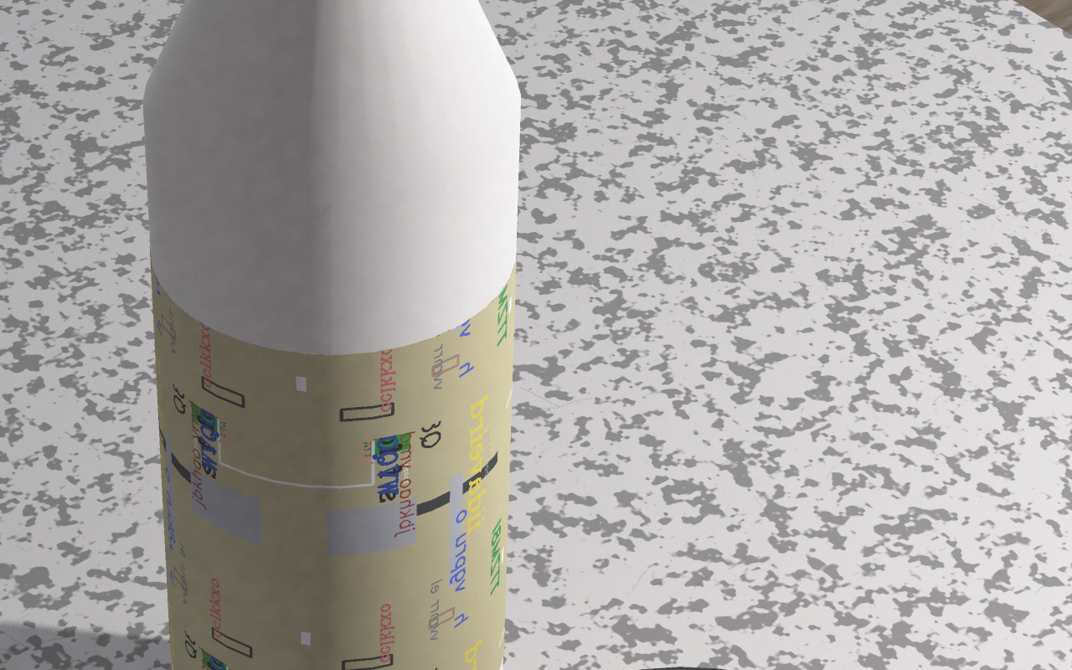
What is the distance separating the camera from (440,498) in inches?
26.31

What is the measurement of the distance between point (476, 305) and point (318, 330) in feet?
0.11

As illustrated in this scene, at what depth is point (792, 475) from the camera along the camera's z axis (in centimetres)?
84.9

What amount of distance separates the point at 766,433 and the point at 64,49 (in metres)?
0.28

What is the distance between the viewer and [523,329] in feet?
2.94

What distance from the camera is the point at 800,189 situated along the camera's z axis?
0.96m

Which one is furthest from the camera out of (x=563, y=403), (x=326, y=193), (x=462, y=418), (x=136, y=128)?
(x=136, y=128)

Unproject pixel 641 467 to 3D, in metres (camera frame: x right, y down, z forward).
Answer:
(0.028, 0.035, 0.850)

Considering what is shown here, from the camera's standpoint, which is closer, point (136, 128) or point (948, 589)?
point (948, 589)

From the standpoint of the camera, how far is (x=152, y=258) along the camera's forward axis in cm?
65.6

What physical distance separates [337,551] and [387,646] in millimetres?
30

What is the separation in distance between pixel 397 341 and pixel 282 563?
0.06m

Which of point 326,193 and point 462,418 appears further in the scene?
point 462,418

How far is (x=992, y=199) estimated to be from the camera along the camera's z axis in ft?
3.14

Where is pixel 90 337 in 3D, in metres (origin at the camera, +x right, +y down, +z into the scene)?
(-0.124, 0.001, 0.889)

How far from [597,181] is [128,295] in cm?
14.8

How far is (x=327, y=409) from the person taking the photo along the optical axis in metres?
0.64

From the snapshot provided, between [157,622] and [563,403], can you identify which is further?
[563,403]

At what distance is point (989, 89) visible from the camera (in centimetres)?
100.8

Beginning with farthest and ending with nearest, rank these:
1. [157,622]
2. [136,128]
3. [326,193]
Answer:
[136,128], [157,622], [326,193]

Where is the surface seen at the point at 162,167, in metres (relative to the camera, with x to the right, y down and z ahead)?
(-0.074, -0.033, 0.632)

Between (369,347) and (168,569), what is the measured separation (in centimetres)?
9.7

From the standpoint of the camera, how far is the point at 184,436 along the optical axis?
667mm
